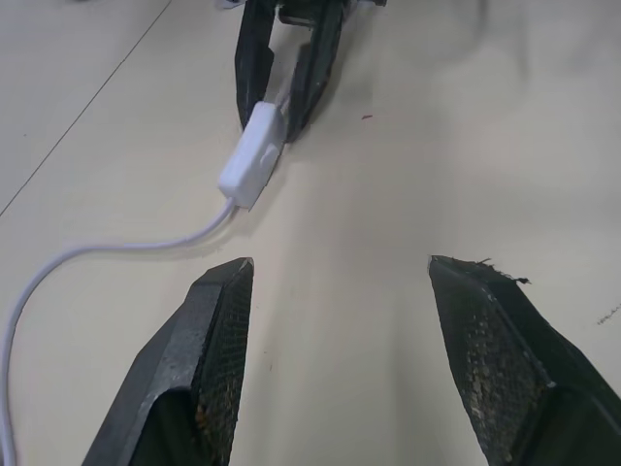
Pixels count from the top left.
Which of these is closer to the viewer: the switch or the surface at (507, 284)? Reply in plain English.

Looking at the switch and the surface at (507, 284), what sits nearer the lens is the surface at (507, 284).

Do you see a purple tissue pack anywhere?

no

